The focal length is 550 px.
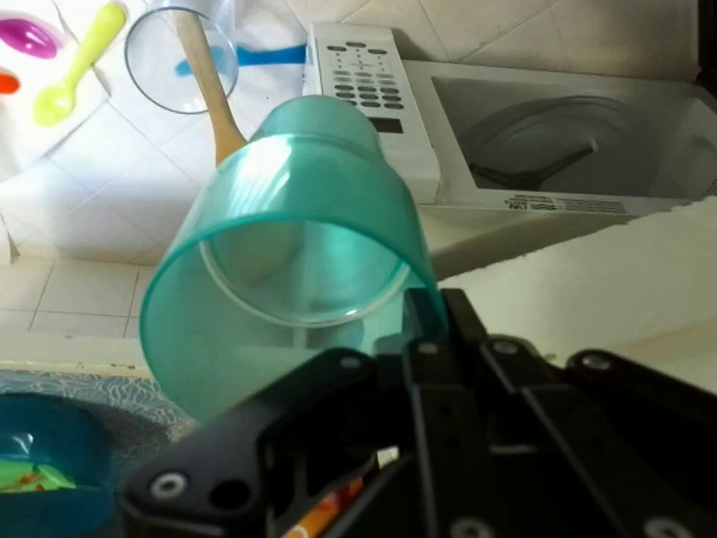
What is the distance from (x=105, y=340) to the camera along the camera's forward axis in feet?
1.094

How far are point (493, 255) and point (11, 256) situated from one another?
2.066ft

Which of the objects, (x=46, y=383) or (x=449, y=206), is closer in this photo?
(x=46, y=383)

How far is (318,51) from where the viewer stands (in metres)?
0.478

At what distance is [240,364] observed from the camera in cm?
19.1

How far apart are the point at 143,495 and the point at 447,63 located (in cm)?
59.0

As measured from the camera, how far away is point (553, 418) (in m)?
0.097

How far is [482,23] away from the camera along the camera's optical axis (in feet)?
1.876

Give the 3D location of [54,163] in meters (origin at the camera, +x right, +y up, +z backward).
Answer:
(-0.355, 0.123, -0.623)

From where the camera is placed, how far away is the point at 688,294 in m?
0.285

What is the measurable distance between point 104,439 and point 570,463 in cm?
34.6

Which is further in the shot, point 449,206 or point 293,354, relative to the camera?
point 449,206

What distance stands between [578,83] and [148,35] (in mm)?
438

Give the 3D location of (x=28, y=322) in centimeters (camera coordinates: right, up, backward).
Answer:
(-40.6, -6.6, -65.5)

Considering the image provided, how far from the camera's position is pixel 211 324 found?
7.46 inches

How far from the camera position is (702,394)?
0.113 metres

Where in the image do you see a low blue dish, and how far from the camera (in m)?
(16,433), 0.306 m

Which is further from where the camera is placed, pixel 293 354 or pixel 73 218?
pixel 73 218
